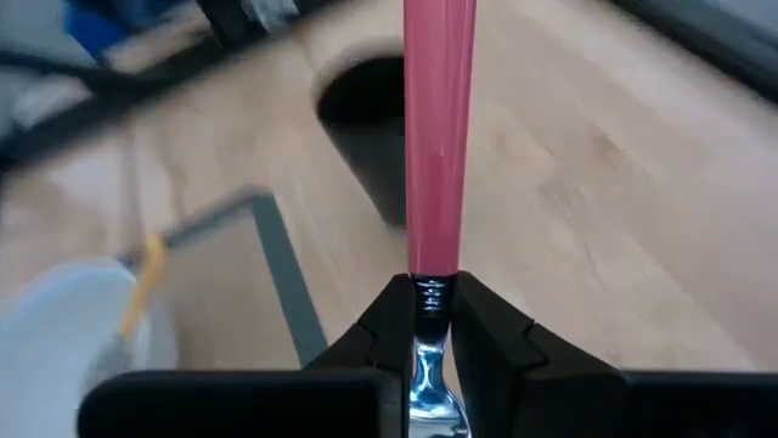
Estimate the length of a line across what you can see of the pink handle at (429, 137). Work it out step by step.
True span ≈ 1.5 cm
Endpoints: (405, 137), (466, 137)
Span in pixels = 466 − 405 = 61 px
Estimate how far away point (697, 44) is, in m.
0.346
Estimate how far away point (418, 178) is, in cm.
9.6
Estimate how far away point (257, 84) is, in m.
0.482
